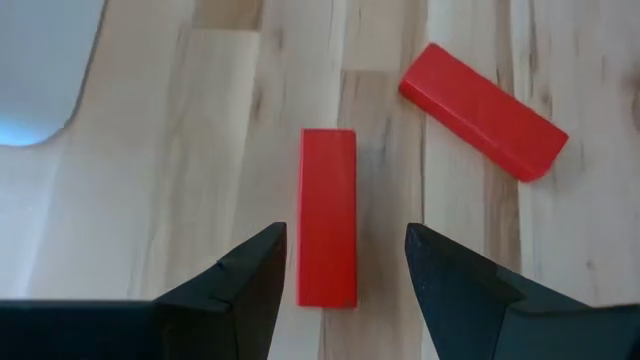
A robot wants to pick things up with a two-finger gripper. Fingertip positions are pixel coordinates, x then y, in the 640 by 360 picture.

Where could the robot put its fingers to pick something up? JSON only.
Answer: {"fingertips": [[445, 152], [500, 81]]}

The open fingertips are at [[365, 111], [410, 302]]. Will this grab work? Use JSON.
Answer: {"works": false, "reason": "slips"}

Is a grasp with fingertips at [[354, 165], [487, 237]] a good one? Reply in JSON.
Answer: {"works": false, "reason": "finger_hits_object"}

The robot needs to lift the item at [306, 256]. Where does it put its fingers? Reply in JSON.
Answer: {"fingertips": [[276, 216], [380, 217]]}

